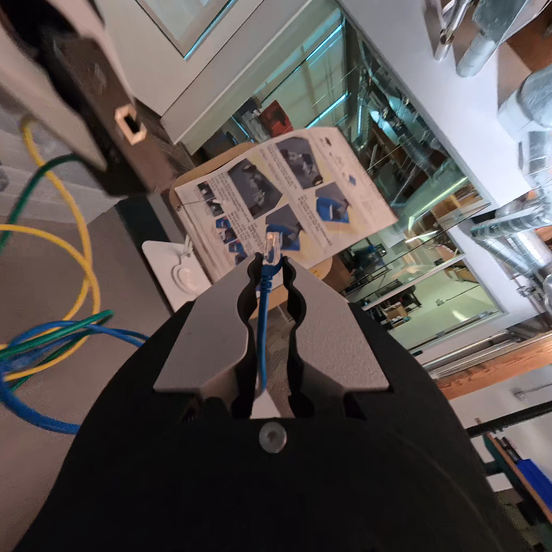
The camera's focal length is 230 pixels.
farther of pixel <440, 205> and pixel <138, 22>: Pixel <440, 205>
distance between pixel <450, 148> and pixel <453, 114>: 30 centimeters
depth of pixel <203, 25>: 254 centimeters
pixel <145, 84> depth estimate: 267 centimeters
